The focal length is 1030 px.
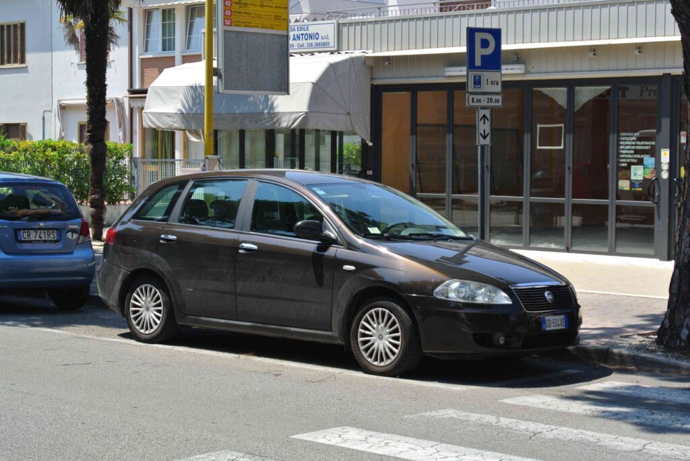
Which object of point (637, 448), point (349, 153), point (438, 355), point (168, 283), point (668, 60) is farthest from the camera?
point (349, 153)

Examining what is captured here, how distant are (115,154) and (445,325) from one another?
16.9m

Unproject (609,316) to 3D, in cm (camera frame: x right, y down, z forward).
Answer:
(294, 96, 1143)

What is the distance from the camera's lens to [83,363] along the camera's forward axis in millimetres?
8945

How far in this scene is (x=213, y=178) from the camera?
991cm

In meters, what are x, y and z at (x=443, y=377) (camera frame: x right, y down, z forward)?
(0.82, 1.23, 8.59)

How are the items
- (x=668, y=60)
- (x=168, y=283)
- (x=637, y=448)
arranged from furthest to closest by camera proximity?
(x=668, y=60)
(x=168, y=283)
(x=637, y=448)

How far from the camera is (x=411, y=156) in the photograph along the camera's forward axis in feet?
63.8

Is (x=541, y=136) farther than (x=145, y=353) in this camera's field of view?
Yes

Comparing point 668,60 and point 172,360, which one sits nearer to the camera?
point 172,360

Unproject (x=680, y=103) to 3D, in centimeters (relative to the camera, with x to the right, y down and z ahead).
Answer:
(542, -206, 1659)

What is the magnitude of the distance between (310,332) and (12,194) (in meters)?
4.98

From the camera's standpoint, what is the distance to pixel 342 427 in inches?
263

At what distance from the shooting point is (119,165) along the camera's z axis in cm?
2370

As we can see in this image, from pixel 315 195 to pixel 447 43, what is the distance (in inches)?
407

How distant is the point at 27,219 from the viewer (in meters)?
12.0

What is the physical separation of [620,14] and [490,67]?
6392mm

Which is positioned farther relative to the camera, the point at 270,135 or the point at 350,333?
the point at 270,135

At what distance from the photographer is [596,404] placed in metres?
7.60

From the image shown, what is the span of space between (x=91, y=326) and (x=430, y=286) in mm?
4708

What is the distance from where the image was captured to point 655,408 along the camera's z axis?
7.54 m

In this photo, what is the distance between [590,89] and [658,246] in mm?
2909

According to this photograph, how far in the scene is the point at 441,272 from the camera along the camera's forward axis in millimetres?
8250
